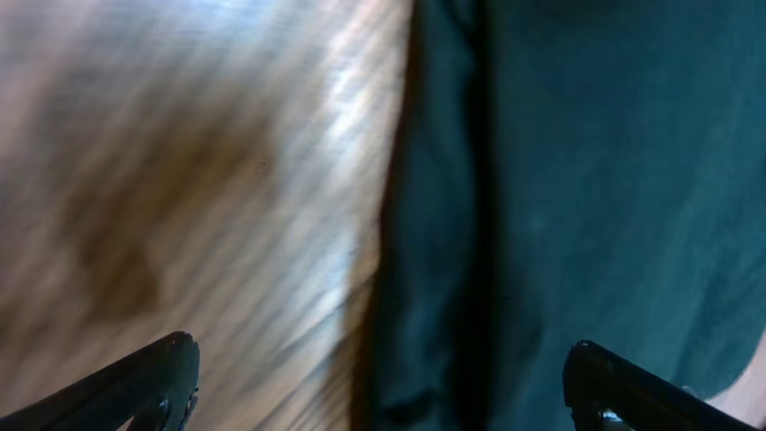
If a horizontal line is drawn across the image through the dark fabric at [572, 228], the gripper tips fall below it.
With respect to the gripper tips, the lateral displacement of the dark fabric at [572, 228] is 6.7 cm right.
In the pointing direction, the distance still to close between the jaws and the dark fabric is 4.9 cm.
